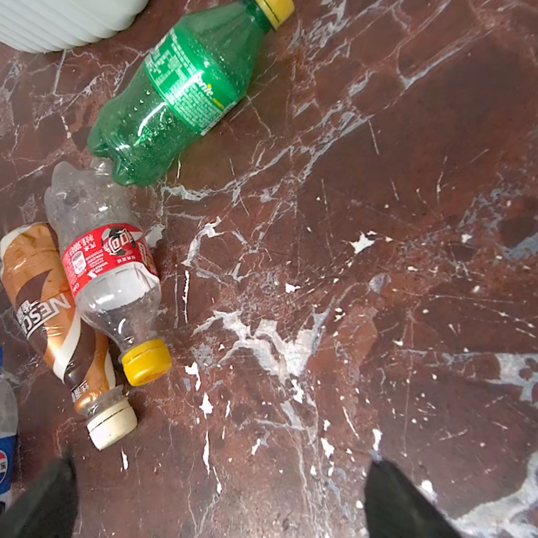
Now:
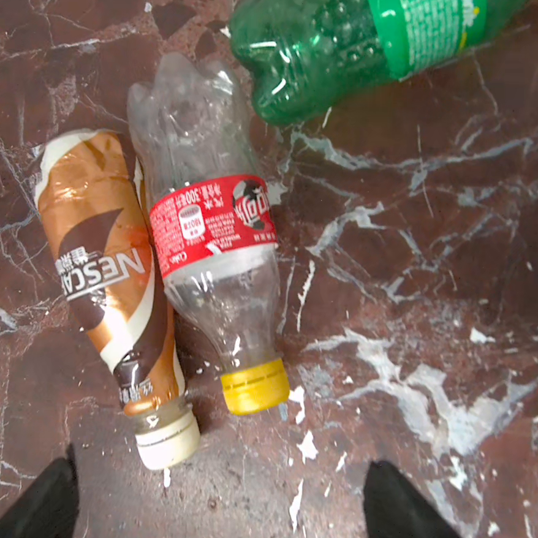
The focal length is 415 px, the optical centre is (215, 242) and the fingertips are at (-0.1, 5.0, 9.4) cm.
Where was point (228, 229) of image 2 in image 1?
[99, 260]
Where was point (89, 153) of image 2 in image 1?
[25, 240]
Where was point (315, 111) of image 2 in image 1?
[159, 170]
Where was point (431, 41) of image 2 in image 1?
[195, 110]
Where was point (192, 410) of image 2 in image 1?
[127, 401]
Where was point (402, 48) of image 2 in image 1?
[181, 119]
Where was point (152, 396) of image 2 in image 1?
[89, 392]
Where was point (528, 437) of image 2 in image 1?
[333, 349]
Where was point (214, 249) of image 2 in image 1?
[92, 275]
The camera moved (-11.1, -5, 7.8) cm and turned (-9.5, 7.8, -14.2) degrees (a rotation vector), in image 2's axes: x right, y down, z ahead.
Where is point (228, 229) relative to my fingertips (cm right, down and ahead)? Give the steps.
Match in image 1: (99, 260)
Lens distortion: small
With the camera's turn undone = (99, 260) rotated by (9.5, -7.8, 14.2) degrees = (42, 152)
Disparity in x = 42 − 228 = -186 px
Pixels from centre = 42 − 215 = -173 px
Depth = (focal length × move right − pixels from centre × move ahead) / disparity = (415 × (-11.1) − (-173) × 7.8) / (-186) = (-4606.5 − (-1349.4)) / (-186) = -3257.1 / (-186) = 17.5 cm
Right of the camera = (x − centre x) × depth / focal length = (228 − 215) × 17.5 / 415 = 0.5 cm
Down from the camera = (y − centre y) × depth / focal length = (229 − 242) × 17.5 / 415 = -0.5 cm
Offset = (right, down, depth) − fingertips = (0.5, -0.5, 17.5) − (-0.1, 5.0, 9.4) = (0.6, -5.5, 8.1) cm
Between the fingers? no
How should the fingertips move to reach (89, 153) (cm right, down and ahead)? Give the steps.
Match in image 1: (25, 240)
Lens distortion: small
With the camera's turn undone = (25, 240) rotated by (9.5, -7.8, 14.2) degrees = (-38, 109)
Disparity in x = -38 − 89 = -127 px
Pixels from centre = -38 − 215 = -253 px
Depth = (focal length × move right − pixels from centre × move ahead) / disparity = (415 × (-11.1) − (-253) × 7.8) / (-127) = (-4606.5 − (-1973.4)) / (-127) = -2633.1 / (-127) = 20.7 cm
Right of the camera ≈ -6.3 cm
Down from the camera ≈ -4.2 cm
Offset = (right, down, depth) − fingertips = (-6.3, -4.2, 20.7) − (-0.1, 5.0, 9.4) = (-6.2, -9.2, 11.3) cm
Between the fingers? no
